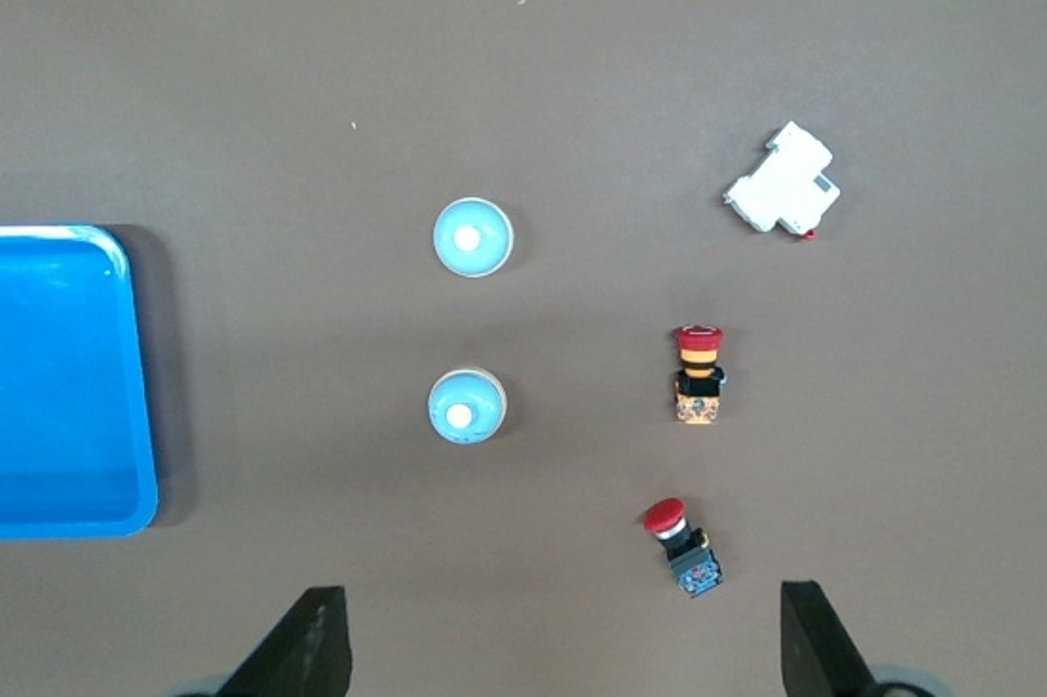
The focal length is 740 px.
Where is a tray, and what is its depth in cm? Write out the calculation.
Location: (78, 473)
Opposite edges: (78, 226), (78, 536)
Size in pixels = 536 - 226 = 310 px
Actual size ≈ 26.1 cm
Distance = focal length · actual size / size in pixels = 740 · 26.1 / 310 = 62.3 cm
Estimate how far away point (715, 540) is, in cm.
64.2
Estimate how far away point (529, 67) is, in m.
0.59
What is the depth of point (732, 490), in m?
0.64
